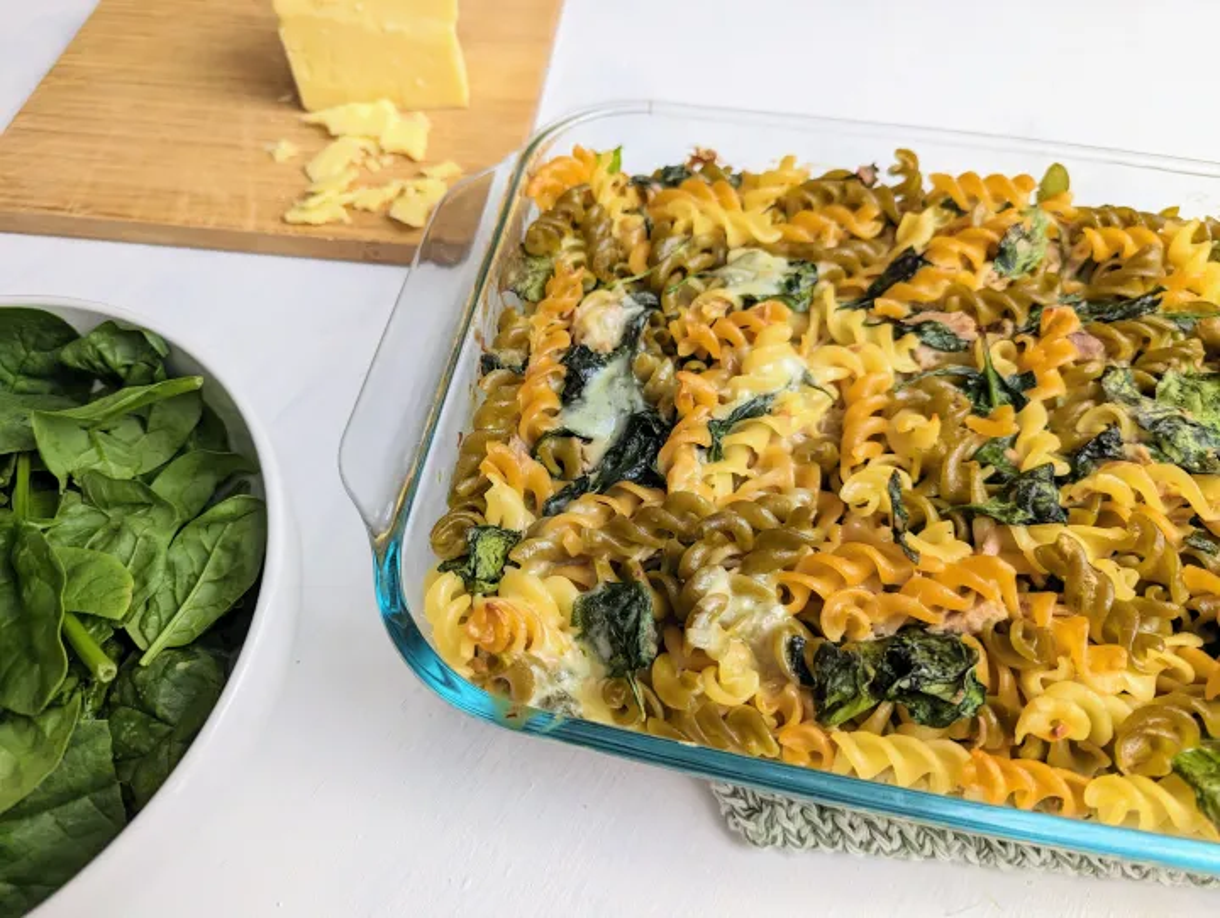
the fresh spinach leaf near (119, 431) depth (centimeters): 41
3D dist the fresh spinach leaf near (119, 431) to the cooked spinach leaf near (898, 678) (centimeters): 21
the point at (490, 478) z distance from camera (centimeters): 40
